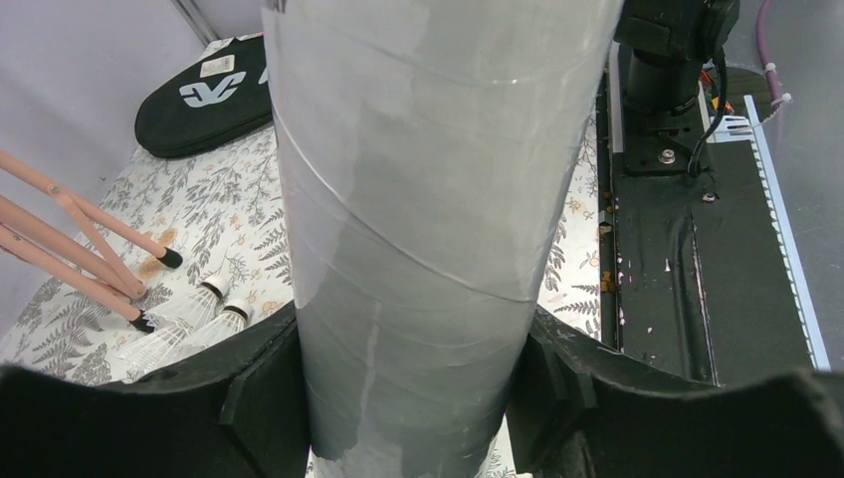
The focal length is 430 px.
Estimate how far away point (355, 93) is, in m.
0.058
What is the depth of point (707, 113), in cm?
43.1
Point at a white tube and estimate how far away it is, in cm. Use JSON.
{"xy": [432, 90], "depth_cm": 5.7}
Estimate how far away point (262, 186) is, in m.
0.558
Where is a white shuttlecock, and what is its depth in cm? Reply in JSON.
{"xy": [188, 311], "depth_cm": 42.3}
